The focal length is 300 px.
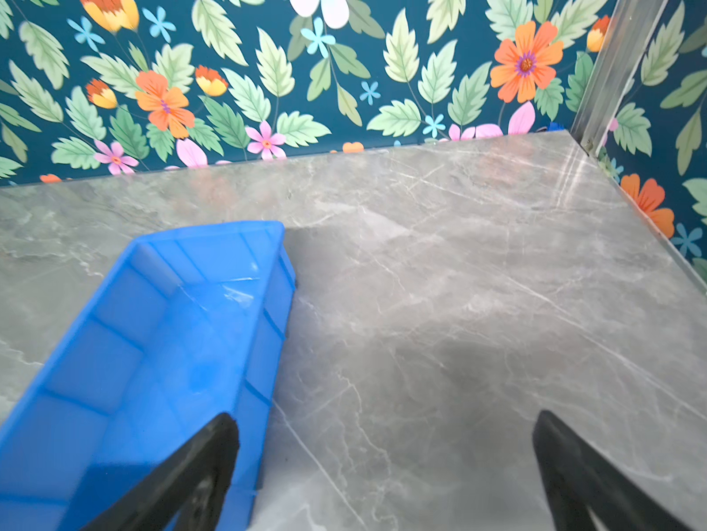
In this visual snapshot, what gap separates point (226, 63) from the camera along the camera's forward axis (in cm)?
38.8

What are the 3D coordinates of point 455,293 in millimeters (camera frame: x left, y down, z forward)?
(-91, 23, 256)

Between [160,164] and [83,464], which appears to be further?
[160,164]

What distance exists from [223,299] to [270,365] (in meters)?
0.099

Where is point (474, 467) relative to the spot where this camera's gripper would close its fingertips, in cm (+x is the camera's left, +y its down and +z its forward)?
(-6.8, 6.6, 8.3)

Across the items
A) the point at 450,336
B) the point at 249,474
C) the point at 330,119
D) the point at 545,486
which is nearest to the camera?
the point at 545,486

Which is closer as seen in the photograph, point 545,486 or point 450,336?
point 545,486

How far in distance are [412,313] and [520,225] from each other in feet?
0.493

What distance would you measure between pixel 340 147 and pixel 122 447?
1.281ft

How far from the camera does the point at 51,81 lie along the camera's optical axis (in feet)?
1.385

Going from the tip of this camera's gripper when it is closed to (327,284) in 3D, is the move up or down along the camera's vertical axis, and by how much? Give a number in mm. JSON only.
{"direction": "up", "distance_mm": 31}

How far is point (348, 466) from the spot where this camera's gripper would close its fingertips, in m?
0.119

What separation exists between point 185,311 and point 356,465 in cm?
20.2

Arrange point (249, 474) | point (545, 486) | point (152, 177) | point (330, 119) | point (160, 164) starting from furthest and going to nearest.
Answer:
point (160, 164) > point (152, 177) > point (330, 119) > point (249, 474) > point (545, 486)

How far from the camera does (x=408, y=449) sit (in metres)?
0.191

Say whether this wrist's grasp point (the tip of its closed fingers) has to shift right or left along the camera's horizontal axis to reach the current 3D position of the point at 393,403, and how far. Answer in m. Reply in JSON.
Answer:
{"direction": "right", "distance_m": 0.023}

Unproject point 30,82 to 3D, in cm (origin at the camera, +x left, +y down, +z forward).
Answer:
(42.9, -22.9, 42.5)

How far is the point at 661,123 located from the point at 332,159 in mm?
385

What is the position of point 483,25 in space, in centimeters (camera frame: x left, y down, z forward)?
(-15.2, -26.4, 33.1)

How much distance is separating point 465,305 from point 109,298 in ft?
0.920

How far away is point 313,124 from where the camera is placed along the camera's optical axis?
430mm

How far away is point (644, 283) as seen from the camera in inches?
9.20

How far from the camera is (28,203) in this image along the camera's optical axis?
0.475 metres

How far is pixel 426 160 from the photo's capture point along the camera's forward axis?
397 mm

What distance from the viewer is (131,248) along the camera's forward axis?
26.6 cm

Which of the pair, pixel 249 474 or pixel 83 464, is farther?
pixel 83 464

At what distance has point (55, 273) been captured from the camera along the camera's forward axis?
1.194ft
